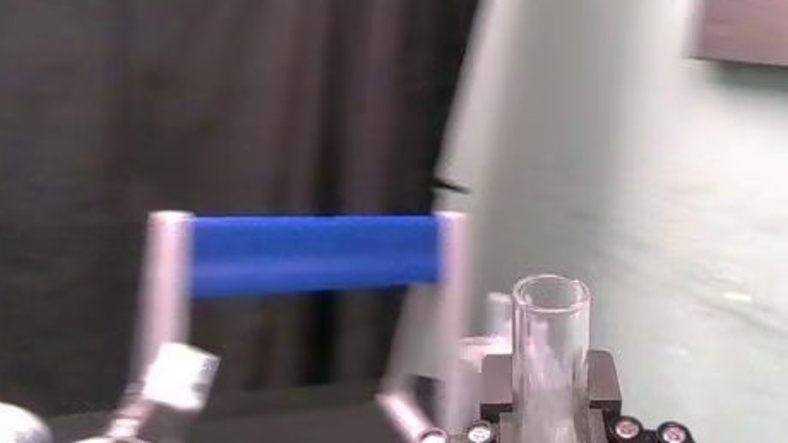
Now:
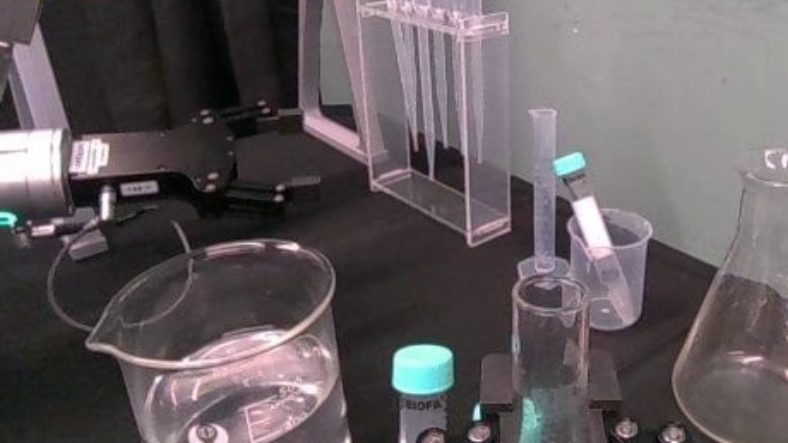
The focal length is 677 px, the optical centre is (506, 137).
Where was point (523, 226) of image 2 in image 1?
out of view
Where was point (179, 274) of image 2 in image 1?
out of view
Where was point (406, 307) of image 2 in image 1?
out of view
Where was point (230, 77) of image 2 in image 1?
[333, 308]
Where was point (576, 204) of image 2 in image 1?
out of view
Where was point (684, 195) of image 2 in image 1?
out of view
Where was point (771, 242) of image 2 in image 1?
out of view
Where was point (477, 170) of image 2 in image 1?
out of view
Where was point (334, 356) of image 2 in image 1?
out of view
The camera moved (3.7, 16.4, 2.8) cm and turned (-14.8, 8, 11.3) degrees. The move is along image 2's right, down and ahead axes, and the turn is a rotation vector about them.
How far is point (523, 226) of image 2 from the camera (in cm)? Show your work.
In image 1: out of view, so can't triangulate
Depth ≈ 60.4 cm
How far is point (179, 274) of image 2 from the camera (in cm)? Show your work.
In image 1: out of view, so can't triangulate
Depth ≈ 31.7 cm
